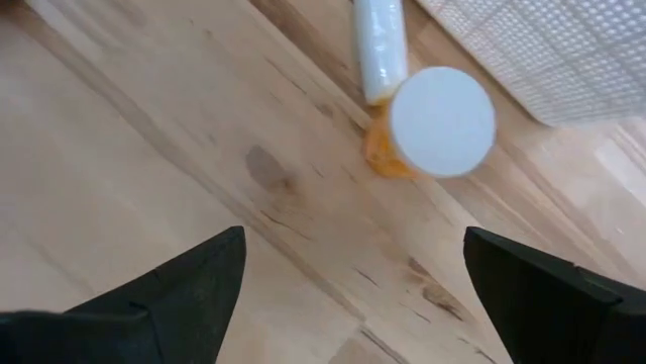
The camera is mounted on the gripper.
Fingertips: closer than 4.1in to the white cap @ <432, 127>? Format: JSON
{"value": true}

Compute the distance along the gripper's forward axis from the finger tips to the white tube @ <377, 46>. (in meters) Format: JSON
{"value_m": 0.10}

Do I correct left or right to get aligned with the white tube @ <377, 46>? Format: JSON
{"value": "right"}

